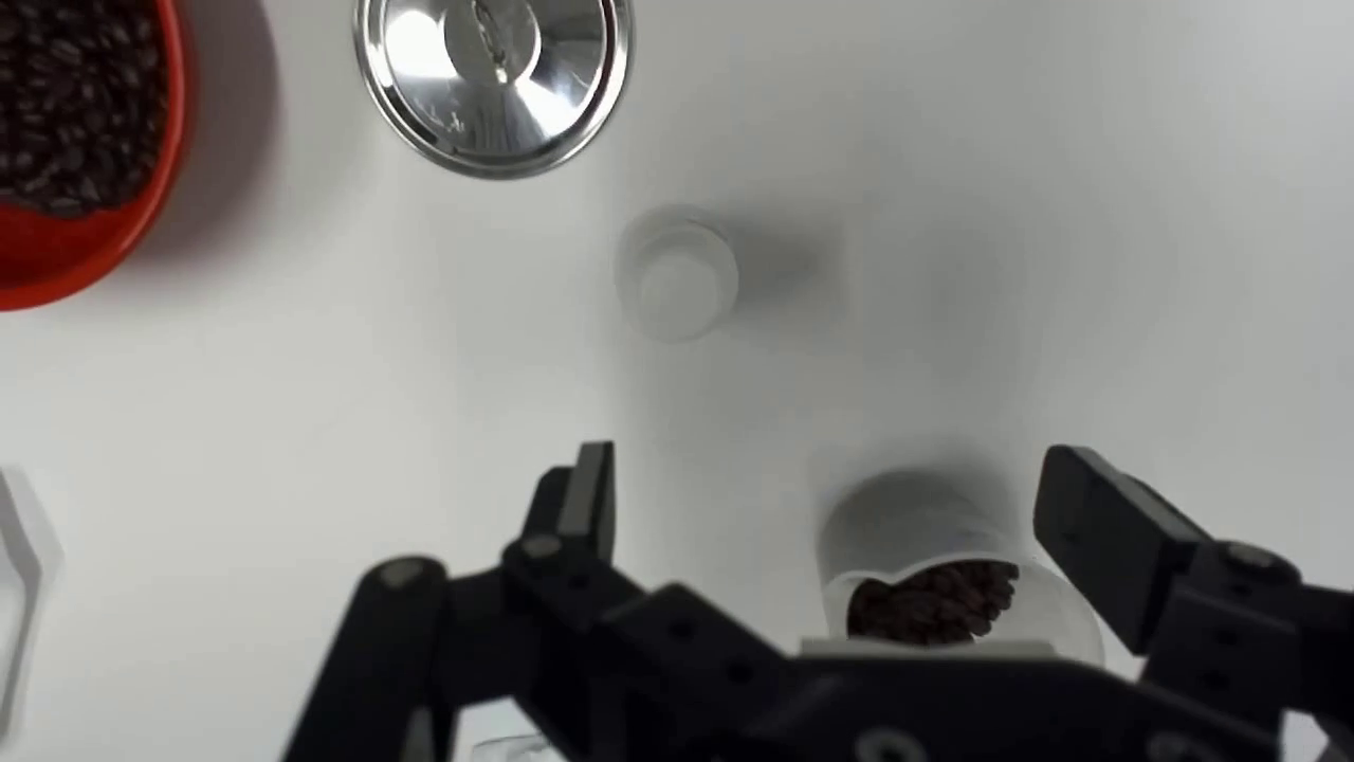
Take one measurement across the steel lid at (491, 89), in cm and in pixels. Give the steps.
Physical size: about 9.3 cm
Endpoints: (369, 89), (620, 89)
Size in pixels = 620 - 369 = 251 px
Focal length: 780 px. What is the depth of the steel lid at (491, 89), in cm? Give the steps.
Depth = focal length * physical size / size in pixels = 780 * 9.3 / 251 = 28.9 cm
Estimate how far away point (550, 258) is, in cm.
30.3
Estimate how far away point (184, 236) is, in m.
0.306
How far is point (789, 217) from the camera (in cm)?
29.5
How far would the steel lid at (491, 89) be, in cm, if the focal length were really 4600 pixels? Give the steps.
Depth = focal length * physical size / size in pixels = 4600 * 9.3 / 251 = 170.4 cm
